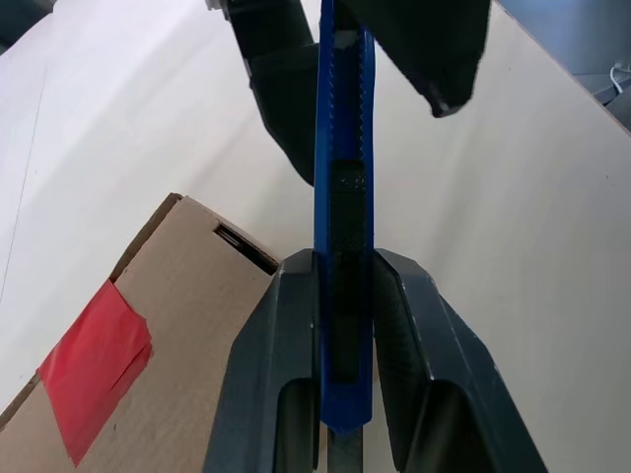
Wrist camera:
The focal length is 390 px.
Input: distance camera the point at 325,282
[cm] Leave out the unit.
Output: 9.2
Input: Depth to the point at 239,20, please. [cm] Leave out the unit.
Output: 13.8
Input: What depth does the camera see the point at 410,301 at, in cm? Leave out the unit.
Output: 6.9
